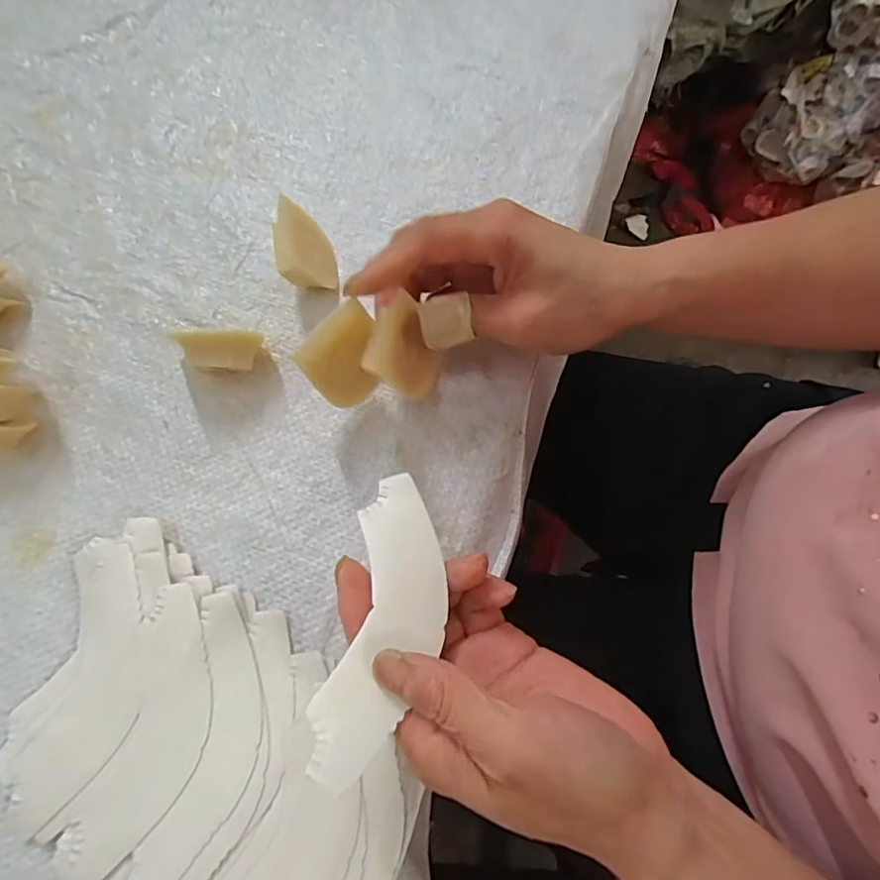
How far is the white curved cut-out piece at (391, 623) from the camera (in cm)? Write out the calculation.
Opposite edges: (409, 474), (326, 788)
Actual size: about 12.2 cm
Size in the image = sqrt((409 - 326)^2 + (788 - 474)^2) = 325 px
Focal length: about 570 px
Depth = focal length * actual size / size in the image = 570 * 12.2 / 325 = 21.4 cm
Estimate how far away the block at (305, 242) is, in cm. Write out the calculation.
Opposite edges: (287, 196), (302, 288)
Actual size: about 4.9 cm
Size in the image = sqrt((302 - 287)^2 + (288 - 196)^2) = 93 px
Depth = focal length * actual size / size in the image = 570 * 4.9 / 93 = 30.0 cm
